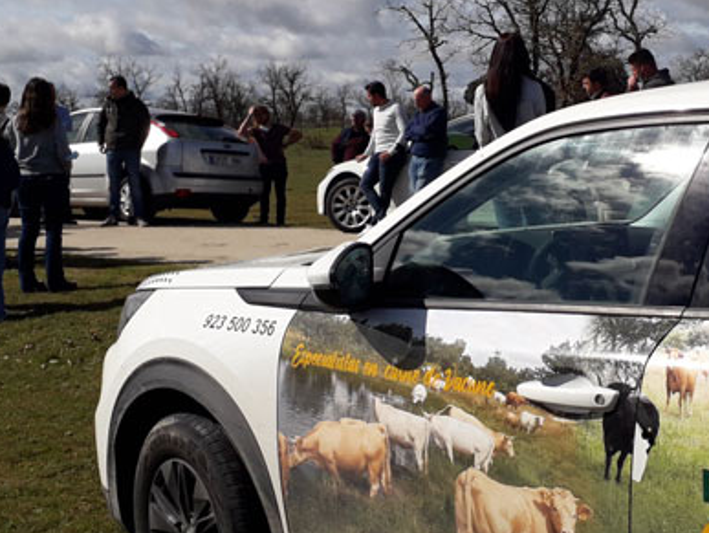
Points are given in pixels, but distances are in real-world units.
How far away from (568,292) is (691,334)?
45 centimetres

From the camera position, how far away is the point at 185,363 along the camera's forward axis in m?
3.79

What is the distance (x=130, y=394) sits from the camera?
4.07 meters

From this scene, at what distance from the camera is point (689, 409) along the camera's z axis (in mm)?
2361

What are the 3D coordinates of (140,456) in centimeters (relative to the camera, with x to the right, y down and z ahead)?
(-66, 59, 401)

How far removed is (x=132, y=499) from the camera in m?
4.17

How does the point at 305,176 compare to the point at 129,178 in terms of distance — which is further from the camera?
the point at 305,176

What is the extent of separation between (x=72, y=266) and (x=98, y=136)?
5474mm

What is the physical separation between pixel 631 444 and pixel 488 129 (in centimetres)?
654

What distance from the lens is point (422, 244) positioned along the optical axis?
3215 millimetres

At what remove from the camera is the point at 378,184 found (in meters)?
13.5

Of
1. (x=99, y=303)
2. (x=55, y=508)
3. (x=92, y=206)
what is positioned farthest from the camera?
(x=92, y=206)

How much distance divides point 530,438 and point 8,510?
3.44 m

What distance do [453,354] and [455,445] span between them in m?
0.21

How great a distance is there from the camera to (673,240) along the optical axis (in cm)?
258

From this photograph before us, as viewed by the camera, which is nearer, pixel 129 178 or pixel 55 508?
pixel 55 508

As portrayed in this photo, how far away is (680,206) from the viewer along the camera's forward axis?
2.61m

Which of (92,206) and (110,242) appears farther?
(92,206)

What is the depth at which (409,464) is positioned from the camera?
9.97 feet

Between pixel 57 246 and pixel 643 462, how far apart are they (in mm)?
8845

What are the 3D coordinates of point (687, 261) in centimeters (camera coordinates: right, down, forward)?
(69, -1, 253)

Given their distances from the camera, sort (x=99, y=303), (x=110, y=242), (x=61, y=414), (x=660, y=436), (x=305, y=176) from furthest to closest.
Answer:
(x=305, y=176), (x=110, y=242), (x=99, y=303), (x=61, y=414), (x=660, y=436)

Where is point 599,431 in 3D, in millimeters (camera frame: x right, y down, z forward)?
(499, 336, 2520)
